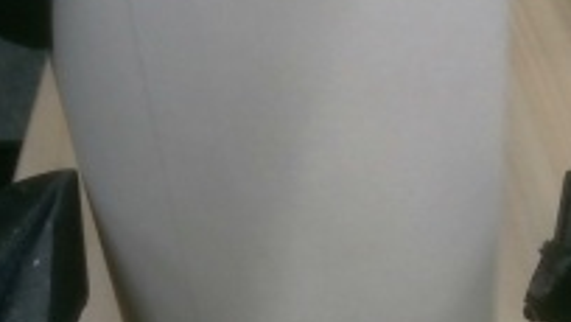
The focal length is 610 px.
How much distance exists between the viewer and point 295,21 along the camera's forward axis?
0.243 feet

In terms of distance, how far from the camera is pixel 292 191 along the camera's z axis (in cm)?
8.3

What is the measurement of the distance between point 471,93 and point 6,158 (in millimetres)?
394

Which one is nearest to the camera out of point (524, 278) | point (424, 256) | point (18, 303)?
point (18, 303)

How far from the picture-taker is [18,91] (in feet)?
3.633

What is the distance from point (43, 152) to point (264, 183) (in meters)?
0.179

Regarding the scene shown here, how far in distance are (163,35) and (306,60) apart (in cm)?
1.8

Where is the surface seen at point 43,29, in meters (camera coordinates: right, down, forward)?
(-0.033, -0.018, 0.082)

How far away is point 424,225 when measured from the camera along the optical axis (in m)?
0.090

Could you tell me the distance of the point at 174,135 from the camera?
8.1cm

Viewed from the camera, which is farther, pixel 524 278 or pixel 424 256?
pixel 524 278

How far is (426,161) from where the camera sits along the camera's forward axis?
0.283 ft

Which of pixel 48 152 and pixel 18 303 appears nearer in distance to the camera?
pixel 18 303

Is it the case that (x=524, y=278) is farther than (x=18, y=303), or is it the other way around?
(x=524, y=278)

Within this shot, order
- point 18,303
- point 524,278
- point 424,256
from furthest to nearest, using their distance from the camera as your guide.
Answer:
point 524,278 → point 424,256 → point 18,303

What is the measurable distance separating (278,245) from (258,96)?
0.022 metres

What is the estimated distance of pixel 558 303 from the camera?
9.2 centimetres

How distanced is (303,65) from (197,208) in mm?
25

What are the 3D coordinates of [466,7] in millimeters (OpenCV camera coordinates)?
(24, -20, 82)

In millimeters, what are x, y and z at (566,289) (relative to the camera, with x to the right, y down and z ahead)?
(41, 19, 90)

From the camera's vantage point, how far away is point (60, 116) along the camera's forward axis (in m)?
0.247

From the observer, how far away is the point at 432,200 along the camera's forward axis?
89 mm
